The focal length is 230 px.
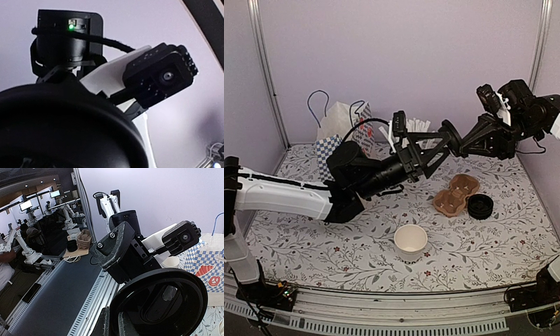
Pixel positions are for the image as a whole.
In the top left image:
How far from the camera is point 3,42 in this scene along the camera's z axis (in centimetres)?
55.2

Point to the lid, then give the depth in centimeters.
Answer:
(55, 158), 6.8 centimeters

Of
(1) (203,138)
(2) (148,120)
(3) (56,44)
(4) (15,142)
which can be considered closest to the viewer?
(4) (15,142)

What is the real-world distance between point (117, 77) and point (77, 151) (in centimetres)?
11.5

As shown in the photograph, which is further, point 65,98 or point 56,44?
point 56,44

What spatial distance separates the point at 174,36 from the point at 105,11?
0.232 m

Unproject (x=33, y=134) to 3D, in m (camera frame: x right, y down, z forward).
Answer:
(-0.026, 0.017, 0.071)

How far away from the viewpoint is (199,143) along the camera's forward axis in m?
0.720

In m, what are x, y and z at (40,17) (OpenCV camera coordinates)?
(-0.070, -0.068, 0.218)

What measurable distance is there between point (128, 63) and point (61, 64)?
0.079 meters

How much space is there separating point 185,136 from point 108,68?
0.596 m

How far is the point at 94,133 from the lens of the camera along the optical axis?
0.261 feet

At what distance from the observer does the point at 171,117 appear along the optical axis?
0.687 metres

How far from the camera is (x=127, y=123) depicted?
8.6cm

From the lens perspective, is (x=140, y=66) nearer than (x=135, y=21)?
Yes

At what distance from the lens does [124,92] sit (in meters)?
0.180

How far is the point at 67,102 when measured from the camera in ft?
0.254

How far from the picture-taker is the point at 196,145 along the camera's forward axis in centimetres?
71.4
